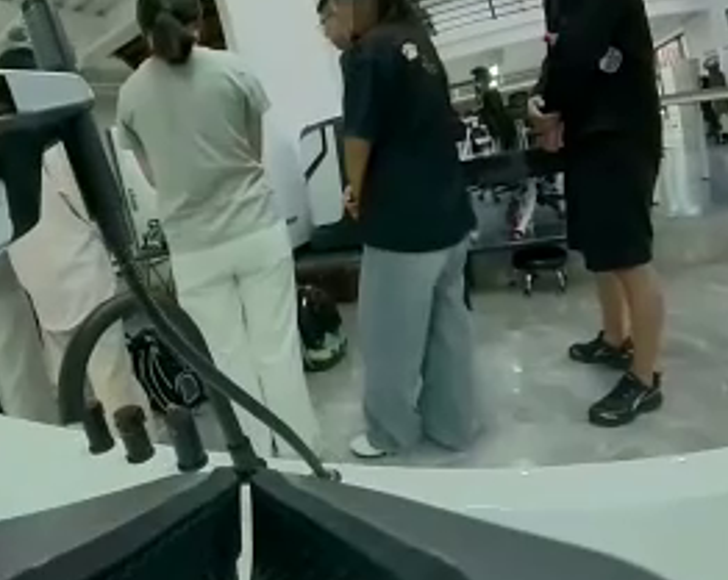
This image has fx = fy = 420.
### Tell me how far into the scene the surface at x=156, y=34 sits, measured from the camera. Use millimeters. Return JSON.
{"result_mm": 810}

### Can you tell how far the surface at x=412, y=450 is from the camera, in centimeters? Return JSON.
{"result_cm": 139.4}

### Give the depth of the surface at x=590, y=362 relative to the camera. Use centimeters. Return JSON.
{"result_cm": 169.8}

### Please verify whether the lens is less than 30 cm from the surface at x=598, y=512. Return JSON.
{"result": false}

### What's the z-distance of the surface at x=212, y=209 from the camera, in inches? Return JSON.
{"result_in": 39.2}

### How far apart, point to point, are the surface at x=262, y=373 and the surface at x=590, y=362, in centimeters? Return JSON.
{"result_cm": 131.8}

